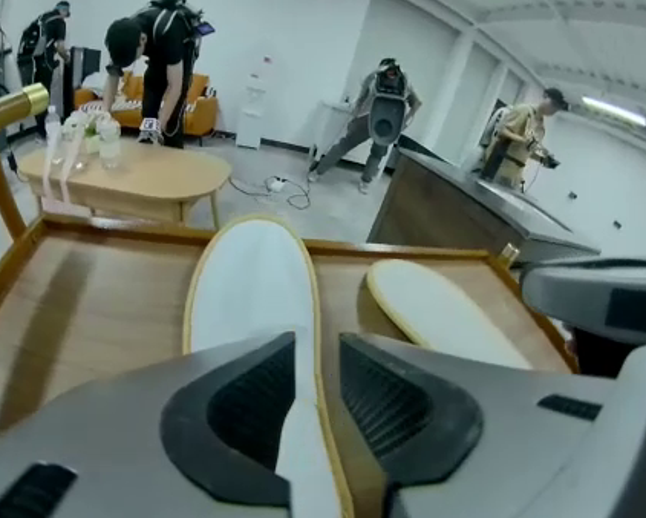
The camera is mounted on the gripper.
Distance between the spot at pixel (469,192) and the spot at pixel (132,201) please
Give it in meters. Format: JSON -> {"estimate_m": 0.98}
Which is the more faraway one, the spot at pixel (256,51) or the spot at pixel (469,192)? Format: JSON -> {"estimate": "spot at pixel (256,51)"}
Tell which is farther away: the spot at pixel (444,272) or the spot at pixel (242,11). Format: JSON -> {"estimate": "spot at pixel (242,11)"}
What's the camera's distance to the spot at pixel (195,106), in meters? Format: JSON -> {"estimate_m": 1.91}
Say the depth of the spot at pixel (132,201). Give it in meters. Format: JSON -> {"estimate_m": 0.62}
